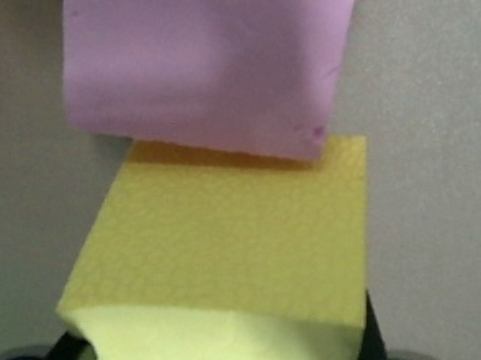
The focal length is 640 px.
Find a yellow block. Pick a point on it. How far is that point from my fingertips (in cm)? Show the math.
Where the fingertips would meet: pixel (233, 336), depth ≈ 16.4 cm
Yellow block: pixel (215, 293), depth ≈ 12.4 cm
Forward = object depth - fingertip depth = 12.4 - 16.4 = -4.0 cm
Right of the fingertips ≈ -0.1 cm
Down from the fingertips ≈ -2.4 cm
Distance = √(forward² + right² + down²) = √((-4.0)² + (-0.1)² + (-2.4)²) = 4.7 cm
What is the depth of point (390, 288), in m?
0.242
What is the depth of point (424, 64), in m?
0.195
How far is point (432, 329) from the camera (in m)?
0.252
